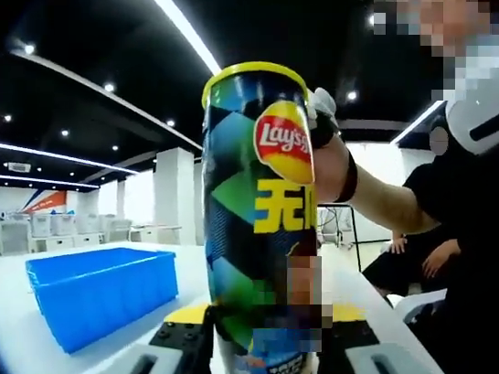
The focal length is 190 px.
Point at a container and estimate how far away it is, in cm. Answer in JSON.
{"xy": [260, 198], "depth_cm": 8.0}
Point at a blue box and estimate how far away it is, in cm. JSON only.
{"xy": [132, 278], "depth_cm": 18.3}
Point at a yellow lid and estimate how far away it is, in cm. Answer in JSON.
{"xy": [255, 66], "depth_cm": 8.0}
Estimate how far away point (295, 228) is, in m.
0.083
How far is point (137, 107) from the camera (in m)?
2.286
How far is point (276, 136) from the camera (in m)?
0.081
